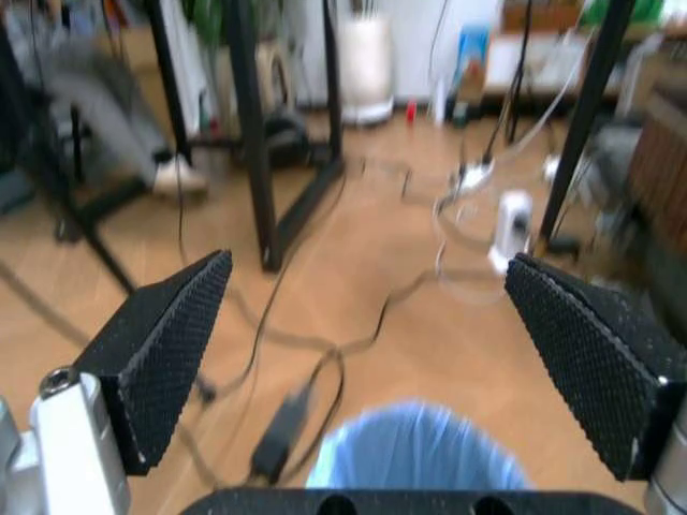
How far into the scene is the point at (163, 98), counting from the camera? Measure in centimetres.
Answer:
237.9cm
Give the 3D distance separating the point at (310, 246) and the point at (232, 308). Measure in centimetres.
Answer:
32.7cm
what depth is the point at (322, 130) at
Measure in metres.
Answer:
2.290m
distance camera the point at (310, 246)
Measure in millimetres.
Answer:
1200mm
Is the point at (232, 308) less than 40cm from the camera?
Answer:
no
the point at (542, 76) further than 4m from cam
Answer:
no
